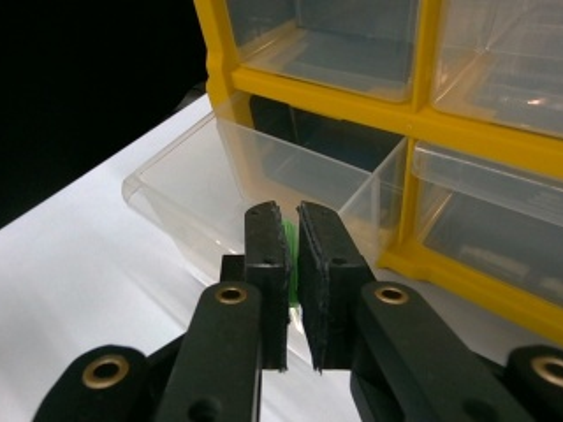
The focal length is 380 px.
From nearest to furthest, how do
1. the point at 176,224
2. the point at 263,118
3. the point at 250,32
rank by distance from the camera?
the point at 176,224, the point at 250,32, the point at 263,118

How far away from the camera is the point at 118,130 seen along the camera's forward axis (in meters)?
0.832

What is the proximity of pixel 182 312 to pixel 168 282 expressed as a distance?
3.1 centimetres

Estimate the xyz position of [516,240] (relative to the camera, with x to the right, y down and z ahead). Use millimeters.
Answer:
(115, 14, 195)

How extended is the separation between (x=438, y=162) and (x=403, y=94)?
0.115 ft

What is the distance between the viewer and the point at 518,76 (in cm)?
14.6

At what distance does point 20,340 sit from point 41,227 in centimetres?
12.4

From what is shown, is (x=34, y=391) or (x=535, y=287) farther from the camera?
(x=34, y=391)

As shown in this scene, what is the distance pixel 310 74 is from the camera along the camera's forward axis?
20.7 cm

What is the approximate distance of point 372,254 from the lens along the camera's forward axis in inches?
8.79

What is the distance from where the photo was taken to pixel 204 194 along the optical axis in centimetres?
25.2

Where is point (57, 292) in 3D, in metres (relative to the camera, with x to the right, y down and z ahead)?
(-0.181, 0.066, 0.294)

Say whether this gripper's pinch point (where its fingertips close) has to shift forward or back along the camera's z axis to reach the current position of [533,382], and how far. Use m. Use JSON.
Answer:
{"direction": "back", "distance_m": 0.057}

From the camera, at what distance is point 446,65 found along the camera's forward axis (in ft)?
0.523

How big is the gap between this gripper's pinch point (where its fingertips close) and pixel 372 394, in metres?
0.051

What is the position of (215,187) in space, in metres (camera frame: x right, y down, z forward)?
(-0.045, -0.016, 0.257)

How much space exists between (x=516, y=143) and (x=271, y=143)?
11.9 cm

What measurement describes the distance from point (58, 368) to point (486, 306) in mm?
272

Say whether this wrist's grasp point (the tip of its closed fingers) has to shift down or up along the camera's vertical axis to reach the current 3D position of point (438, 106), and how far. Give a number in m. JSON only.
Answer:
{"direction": "up", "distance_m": 0.054}

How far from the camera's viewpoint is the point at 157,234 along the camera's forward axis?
323 millimetres

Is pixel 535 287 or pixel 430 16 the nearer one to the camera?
pixel 430 16

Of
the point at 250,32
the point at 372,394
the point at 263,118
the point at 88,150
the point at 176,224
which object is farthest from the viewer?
the point at 88,150

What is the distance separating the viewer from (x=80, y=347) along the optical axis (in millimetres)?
256

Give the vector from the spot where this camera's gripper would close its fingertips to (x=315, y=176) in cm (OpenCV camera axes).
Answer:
(1.8, -2.8, 10.1)

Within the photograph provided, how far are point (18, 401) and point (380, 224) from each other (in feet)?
0.834

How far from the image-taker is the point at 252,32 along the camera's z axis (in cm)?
21.7

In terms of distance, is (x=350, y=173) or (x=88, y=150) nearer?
(x=350, y=173)
